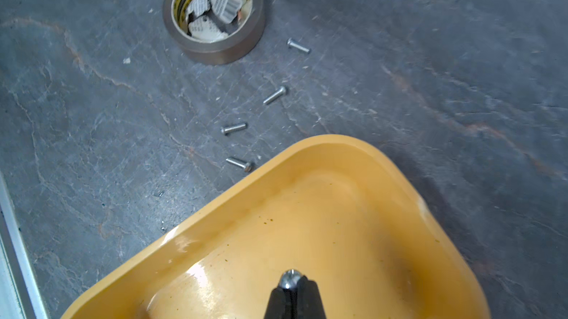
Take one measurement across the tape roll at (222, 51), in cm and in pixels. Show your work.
Actual size ~ 10.3 cm
Opposite edges: (162, 9), (264, 21)
Size in pixels = sqrt((264 - 162)**2 + (21 - 9)**2) = 103 px
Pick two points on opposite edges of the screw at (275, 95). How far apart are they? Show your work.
Actual size ~ 2.6 cm
Opposite edges: (264, 104), (286, 87)
Size in pixels = sqrt((286 - 264)**2 + (104 - 87)**2) = 28 px
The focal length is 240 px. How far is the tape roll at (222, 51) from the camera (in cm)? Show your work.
Depth = focal length * actual size / size in pixels = 240 * 10.3 / 103 = 24.0 cm
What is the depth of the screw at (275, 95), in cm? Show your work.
Depth = focal length * actual size / size in pixels = 240 * 2.6 / 28 = 22.3 cm
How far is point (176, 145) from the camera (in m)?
0.23
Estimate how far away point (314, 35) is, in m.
0.25
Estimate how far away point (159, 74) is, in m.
0.25
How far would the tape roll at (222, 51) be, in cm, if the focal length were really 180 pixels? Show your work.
Depth = focal length * actual size / size in pixels = 180 * 10.3 / 103 = 18.0 cm
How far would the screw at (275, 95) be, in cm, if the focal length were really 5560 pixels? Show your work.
Depth = focal length * actual size / size in pixels = 5560 * 2.6 / 28 = 516.3 cm
